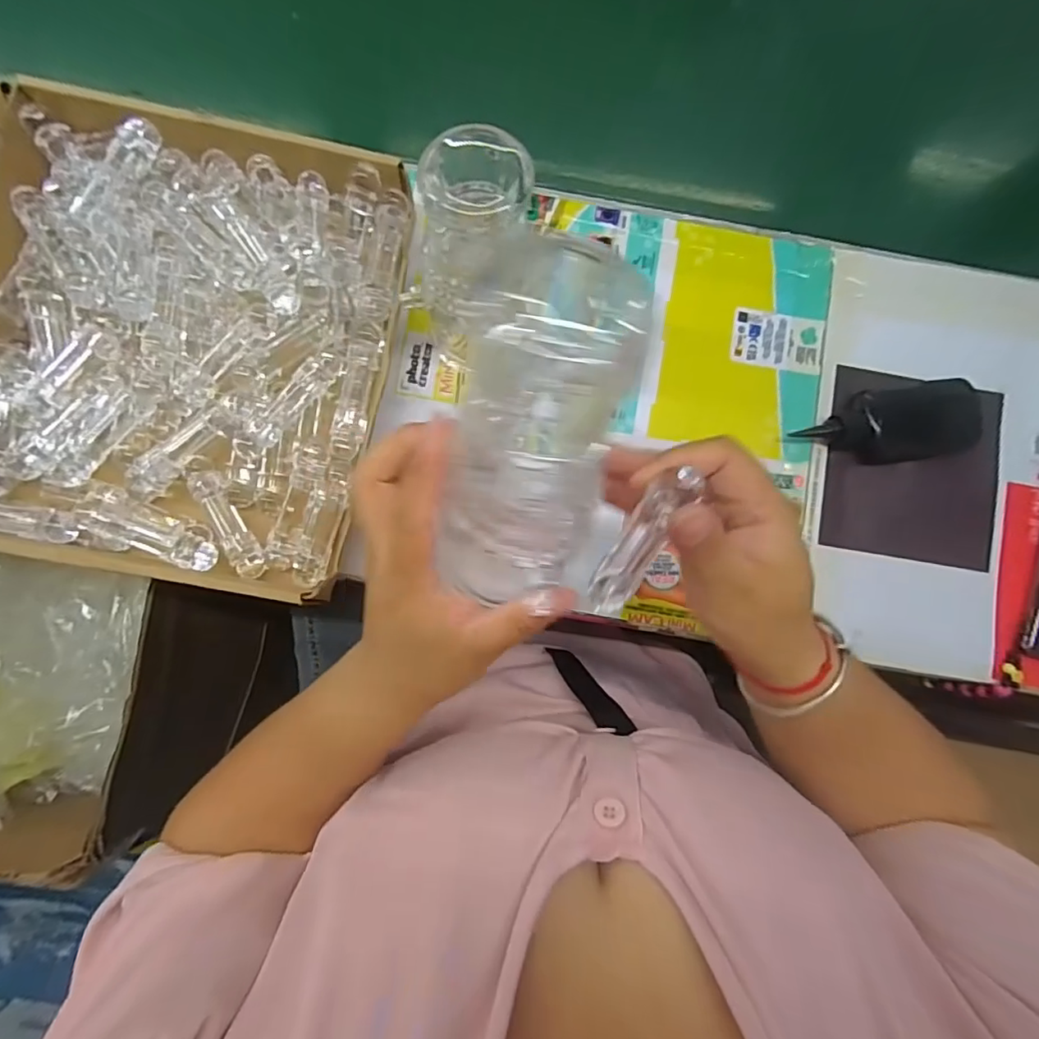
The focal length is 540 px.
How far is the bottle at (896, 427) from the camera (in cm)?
41.9
